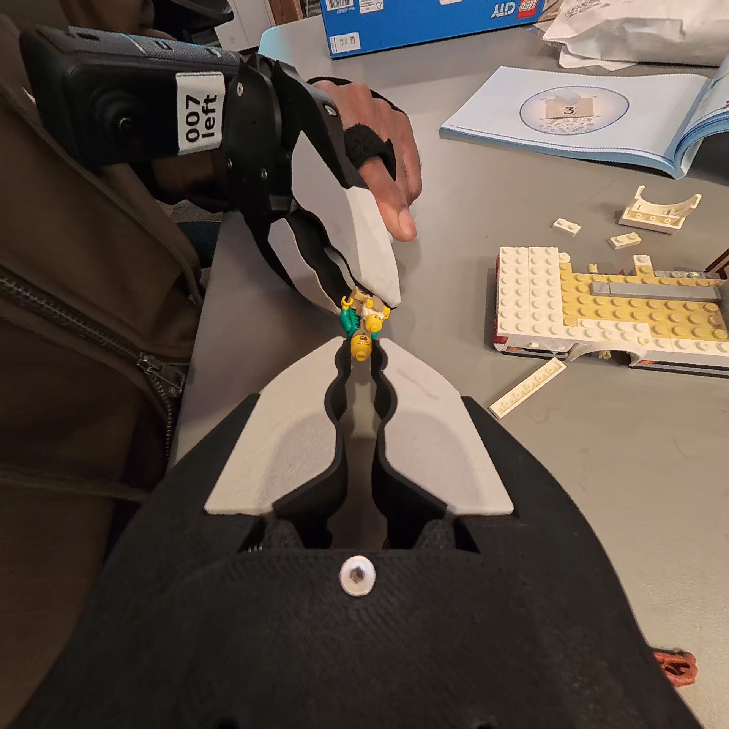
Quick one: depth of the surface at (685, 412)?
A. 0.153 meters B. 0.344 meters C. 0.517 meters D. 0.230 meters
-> A. 0.153 meters
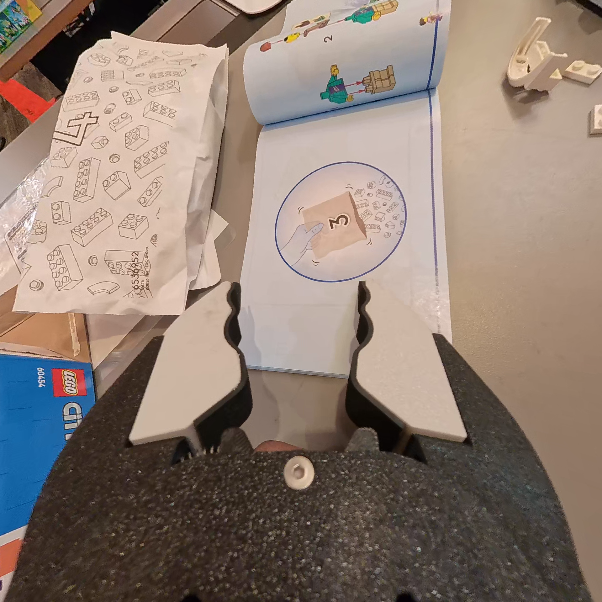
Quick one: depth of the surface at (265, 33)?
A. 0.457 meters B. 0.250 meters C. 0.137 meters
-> B. 0.250 meters
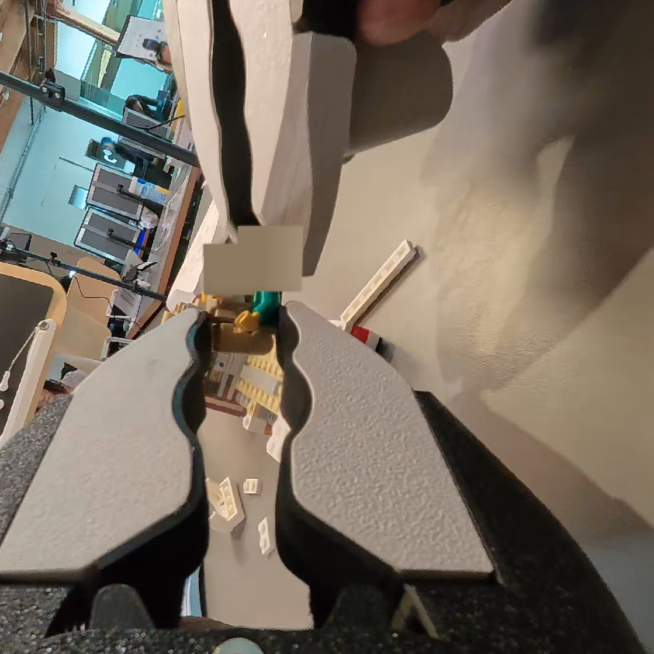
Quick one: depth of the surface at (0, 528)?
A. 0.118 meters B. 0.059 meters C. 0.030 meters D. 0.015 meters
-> B. 0.059 meters
